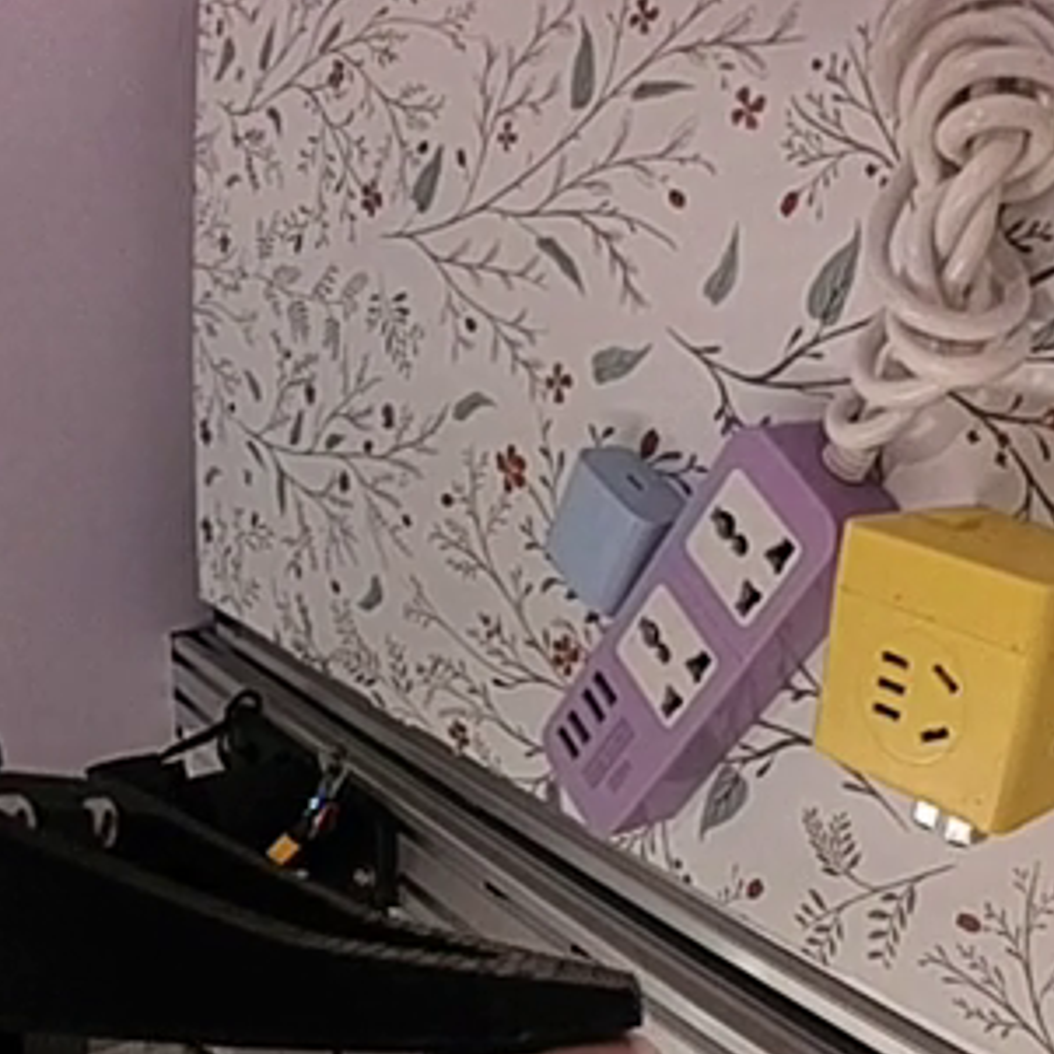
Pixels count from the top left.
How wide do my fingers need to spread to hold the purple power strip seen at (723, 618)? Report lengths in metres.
0.055 m or so.

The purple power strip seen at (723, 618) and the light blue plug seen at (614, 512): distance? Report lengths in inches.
It comes to 2.3 in.

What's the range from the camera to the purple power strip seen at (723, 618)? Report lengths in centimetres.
34.8 cm or so.

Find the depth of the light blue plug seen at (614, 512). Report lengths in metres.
It's 0.386 m away.

